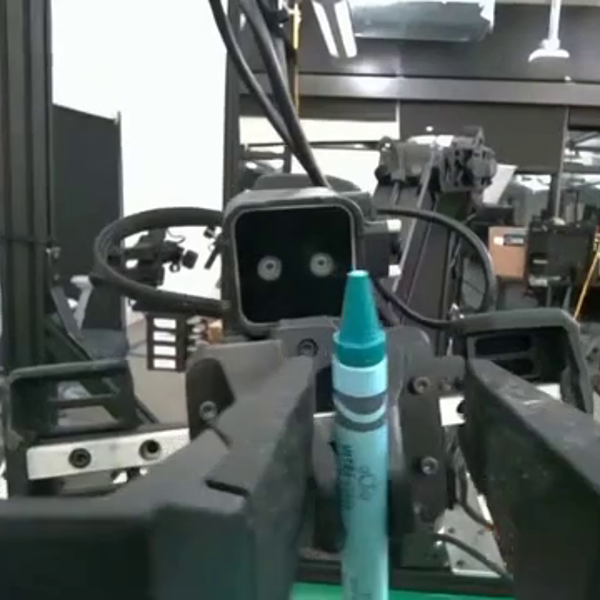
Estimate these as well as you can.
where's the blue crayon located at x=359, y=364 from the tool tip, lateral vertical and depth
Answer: It needs 0.9 centimetres to the left, 1.3 centimetres up and 1.5 centimetres back.
